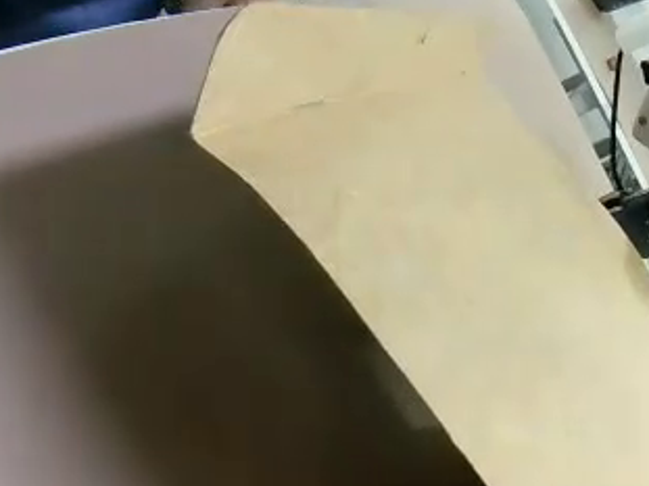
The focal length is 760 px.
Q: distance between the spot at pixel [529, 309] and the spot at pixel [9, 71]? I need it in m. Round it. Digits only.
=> 0.16
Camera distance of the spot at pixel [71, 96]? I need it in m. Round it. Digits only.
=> 0.21
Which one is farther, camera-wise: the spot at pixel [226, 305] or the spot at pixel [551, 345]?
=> spot at pixel [226, 305]
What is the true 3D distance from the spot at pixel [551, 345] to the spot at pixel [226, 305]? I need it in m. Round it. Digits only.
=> 0.10
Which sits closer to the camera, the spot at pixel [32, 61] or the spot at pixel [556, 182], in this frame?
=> spot at pixel [32, 61]
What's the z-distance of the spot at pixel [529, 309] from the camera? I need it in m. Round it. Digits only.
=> 0.19
